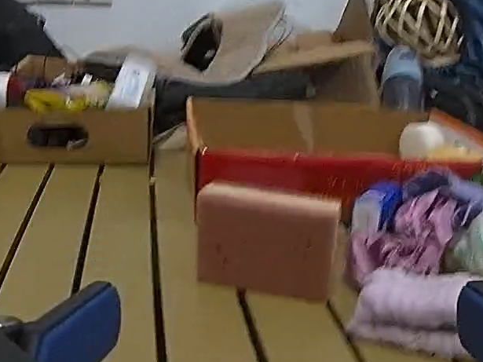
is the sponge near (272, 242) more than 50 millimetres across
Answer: yes
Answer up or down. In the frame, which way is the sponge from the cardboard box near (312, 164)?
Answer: down
